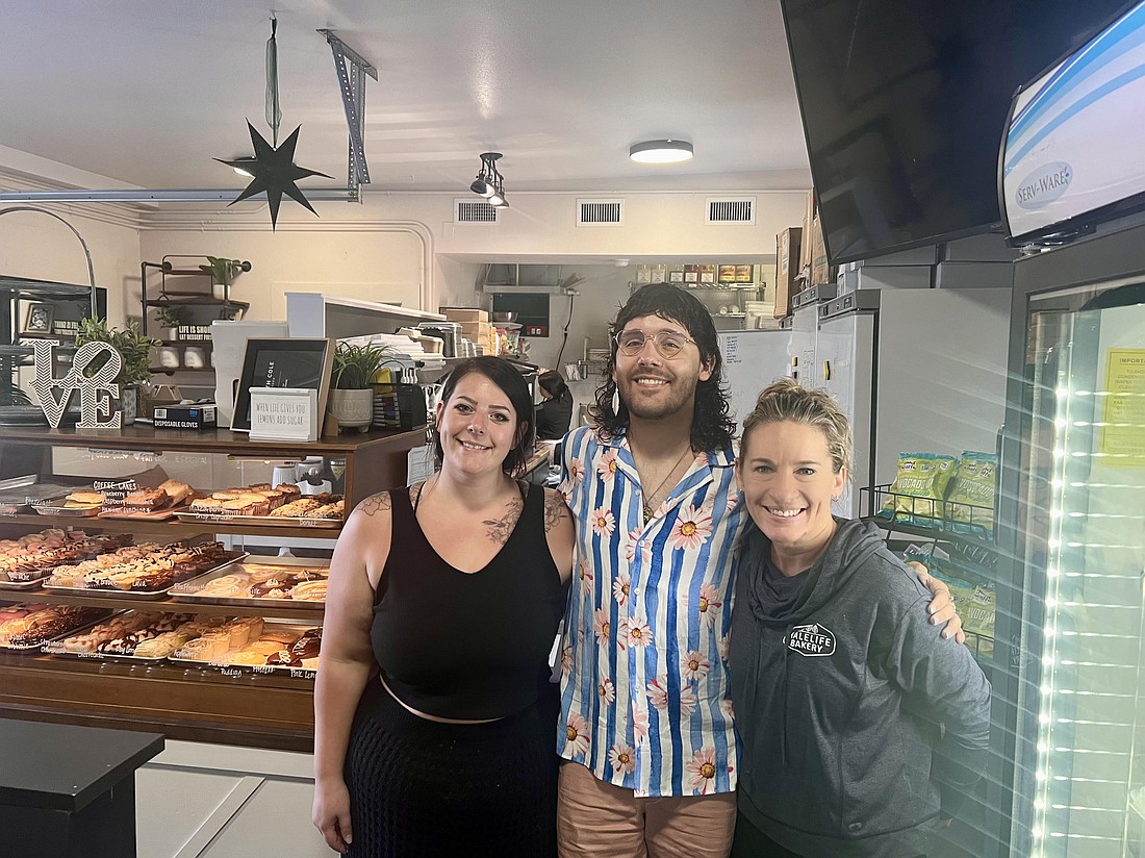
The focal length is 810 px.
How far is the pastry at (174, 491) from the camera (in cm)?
293.0
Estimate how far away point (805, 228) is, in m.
3.41
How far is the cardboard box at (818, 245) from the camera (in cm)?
313.2
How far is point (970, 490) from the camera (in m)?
1.77
